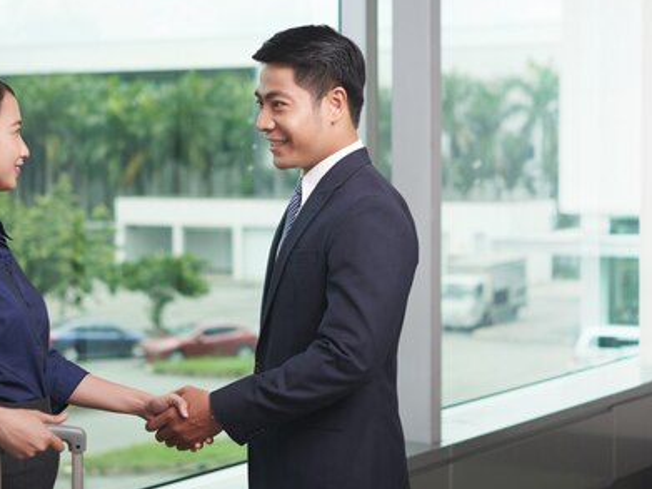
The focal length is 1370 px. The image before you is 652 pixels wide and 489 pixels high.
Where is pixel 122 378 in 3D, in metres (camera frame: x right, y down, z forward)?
(-1.26, 0.83, 8.47)

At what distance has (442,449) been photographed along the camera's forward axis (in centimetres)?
467

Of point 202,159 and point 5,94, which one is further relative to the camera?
point 202,159

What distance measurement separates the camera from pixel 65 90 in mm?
7950

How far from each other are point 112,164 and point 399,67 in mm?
4228

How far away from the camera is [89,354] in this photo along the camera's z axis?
8.17 meters

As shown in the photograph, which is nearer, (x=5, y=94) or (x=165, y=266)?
(x=5, y=94)

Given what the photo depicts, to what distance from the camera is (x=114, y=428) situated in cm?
786

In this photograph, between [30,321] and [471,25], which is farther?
[471,25]

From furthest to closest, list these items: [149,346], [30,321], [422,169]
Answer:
[149,346], [422,169], [30,321]

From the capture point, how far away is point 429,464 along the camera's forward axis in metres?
4.62

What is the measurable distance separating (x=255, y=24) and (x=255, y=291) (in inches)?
69.7

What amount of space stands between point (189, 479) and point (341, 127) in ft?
6.84

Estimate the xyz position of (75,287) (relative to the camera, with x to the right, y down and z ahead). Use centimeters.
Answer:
(-147, 26, 802)

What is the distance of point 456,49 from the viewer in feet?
19.9

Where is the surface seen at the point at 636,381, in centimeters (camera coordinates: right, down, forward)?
(141, 62, 622)

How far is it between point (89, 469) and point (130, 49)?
8.93ft

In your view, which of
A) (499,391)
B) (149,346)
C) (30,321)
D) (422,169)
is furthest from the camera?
(149,346)

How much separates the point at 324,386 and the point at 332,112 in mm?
495

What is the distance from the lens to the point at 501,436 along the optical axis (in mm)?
5017

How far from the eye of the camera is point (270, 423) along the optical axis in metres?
2.38

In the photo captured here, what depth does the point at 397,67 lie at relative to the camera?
15.6ft

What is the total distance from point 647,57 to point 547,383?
1.66 meters
